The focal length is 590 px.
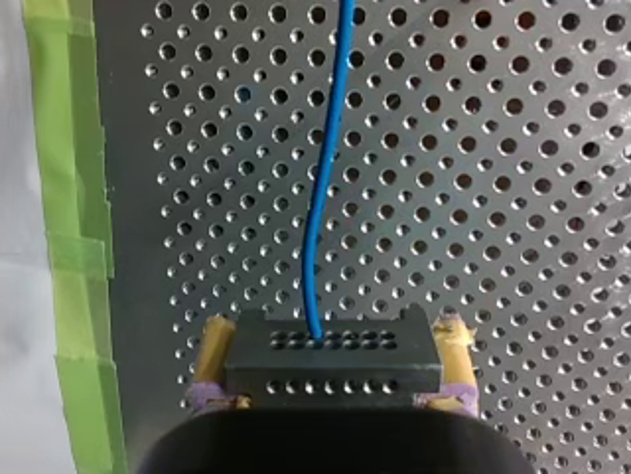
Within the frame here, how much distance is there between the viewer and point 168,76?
12.18 inches

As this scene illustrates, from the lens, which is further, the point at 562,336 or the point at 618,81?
the point at 562,336

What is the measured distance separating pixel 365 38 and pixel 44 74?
0.561ft

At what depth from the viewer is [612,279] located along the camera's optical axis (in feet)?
1.04

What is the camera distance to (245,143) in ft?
1.06

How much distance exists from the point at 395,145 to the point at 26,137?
0.20 metres

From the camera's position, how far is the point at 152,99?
31.6 cm

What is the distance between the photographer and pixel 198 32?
298 millimetres

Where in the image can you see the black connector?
[334,358]

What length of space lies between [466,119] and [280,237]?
0.410 ft

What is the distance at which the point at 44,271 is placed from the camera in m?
0.37

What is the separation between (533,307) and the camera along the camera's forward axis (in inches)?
13.26

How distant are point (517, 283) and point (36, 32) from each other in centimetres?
29.0

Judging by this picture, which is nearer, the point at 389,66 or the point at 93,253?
the point at 389,66

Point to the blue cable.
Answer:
[326,178]

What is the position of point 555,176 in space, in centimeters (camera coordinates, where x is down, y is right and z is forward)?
(-3.0, 12.1, 30.0)

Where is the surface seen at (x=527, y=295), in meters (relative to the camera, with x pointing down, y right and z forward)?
(0.033, 0.120, 0.334)

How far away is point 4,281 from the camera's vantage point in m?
0.38
